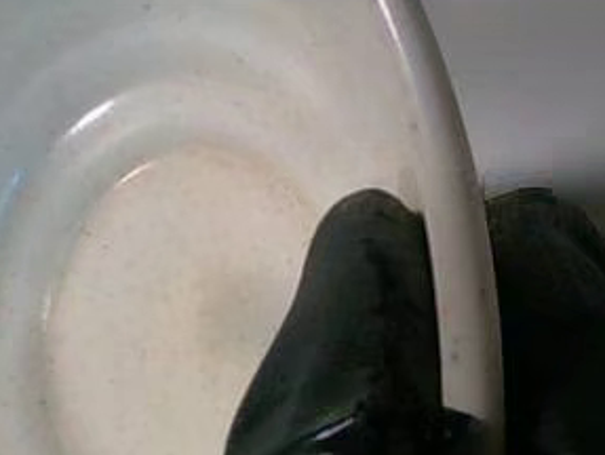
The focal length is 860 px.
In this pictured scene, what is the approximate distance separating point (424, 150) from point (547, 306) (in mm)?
16

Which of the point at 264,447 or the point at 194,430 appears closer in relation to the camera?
the point at 264,447

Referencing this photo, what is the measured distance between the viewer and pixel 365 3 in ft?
0.240

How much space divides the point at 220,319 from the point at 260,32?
0.045 meters

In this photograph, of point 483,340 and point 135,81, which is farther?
point 135,81

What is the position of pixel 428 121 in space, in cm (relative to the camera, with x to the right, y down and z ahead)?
(1.1, -0.9, 7.0)

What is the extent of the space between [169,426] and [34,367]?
0.111 feet

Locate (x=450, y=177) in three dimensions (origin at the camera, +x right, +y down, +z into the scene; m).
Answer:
(0.012, -0.004, 0.069)

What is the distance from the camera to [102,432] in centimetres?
15.2

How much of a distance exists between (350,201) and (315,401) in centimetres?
2.6

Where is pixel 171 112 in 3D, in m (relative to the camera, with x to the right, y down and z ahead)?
(-0.022, -0.019, 0.144)

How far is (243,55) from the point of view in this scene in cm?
13.0

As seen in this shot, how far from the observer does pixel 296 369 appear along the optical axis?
6.9 cm

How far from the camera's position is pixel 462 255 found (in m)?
0.067

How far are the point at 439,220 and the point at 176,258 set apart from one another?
0.081m

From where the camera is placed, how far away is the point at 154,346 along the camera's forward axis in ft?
0.476

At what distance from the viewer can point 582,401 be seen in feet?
0.204

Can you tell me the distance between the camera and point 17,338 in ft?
0.540

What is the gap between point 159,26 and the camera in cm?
13.9

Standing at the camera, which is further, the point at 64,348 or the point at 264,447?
the point at 64,348

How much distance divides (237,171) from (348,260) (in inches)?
2.50
